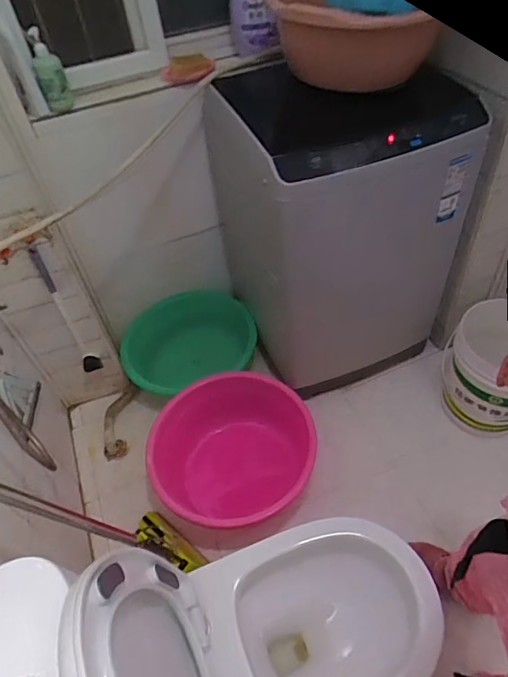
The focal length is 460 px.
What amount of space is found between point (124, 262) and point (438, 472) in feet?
4.220

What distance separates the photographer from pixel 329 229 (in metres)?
1.165

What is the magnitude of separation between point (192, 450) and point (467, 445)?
2.970 feet

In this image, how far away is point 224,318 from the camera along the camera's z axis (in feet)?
5.711

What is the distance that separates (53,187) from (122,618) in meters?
1.165

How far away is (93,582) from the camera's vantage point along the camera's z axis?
57.0 centimetres

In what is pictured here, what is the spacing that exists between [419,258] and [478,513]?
78.8 centimetres

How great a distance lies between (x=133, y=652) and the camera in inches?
28.11

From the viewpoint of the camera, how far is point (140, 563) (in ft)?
2.518

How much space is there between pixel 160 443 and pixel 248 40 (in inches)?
47.88

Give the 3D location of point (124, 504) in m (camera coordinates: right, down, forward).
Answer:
(-0.421, 0.536, 1.490)

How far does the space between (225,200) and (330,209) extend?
0.612m

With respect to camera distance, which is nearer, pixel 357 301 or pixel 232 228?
pixel 357 301

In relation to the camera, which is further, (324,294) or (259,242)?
(259,242)

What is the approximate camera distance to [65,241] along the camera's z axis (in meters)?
1.526

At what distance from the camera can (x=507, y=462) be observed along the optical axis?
1.444 m

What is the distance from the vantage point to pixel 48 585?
0.630 m

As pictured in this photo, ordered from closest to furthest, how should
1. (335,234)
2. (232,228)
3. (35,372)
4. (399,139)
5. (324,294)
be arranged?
(399,139)
(335,234)
(324,294)
(35,372)
(232,228)

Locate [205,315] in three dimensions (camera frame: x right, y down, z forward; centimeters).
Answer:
(-18.2, -8.7, 172.7)

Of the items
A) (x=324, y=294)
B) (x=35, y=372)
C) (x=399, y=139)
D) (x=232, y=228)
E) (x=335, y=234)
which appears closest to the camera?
(x=399, y=139)

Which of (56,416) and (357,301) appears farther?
(56,416)

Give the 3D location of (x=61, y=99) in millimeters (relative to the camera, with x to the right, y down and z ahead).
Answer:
(-513, -637, 1242)

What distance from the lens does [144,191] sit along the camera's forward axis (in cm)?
143.1
